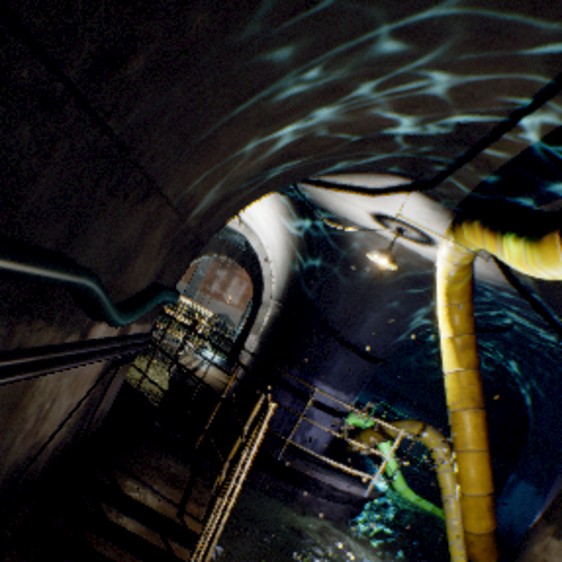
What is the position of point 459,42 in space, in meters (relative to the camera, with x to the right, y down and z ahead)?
(0.92, -1.24, 3.79)

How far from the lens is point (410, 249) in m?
10.2

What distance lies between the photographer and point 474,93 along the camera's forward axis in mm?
4539

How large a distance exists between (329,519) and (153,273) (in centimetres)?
731

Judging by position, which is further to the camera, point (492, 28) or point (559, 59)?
point (559, 59)

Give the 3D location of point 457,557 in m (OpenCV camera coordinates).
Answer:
(3.15, 4.96, 11.10)

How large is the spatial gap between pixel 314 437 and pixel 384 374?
8648mm

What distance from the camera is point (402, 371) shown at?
20.0 metres

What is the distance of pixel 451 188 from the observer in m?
6.46

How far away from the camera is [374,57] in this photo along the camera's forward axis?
12.5ft

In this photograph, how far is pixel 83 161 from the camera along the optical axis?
2.53 m

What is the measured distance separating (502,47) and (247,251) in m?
21.2

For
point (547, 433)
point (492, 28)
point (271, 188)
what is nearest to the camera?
point (492, 28)

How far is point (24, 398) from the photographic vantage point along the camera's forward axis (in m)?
3.43

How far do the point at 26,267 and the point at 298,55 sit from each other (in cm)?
185

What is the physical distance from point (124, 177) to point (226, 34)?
2.64 feet

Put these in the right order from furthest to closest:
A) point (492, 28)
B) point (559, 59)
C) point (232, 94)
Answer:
point (559, 59) → point (492, 28) → point (232, 94)

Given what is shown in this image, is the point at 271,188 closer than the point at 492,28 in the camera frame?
No

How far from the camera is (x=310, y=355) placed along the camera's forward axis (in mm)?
11617

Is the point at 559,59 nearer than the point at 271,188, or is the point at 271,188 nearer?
the point at 559,59

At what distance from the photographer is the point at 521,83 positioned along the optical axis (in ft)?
14.1

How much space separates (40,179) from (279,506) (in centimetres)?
890

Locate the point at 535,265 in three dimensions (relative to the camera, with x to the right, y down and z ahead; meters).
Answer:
(1.54, -0.06, 4.18)
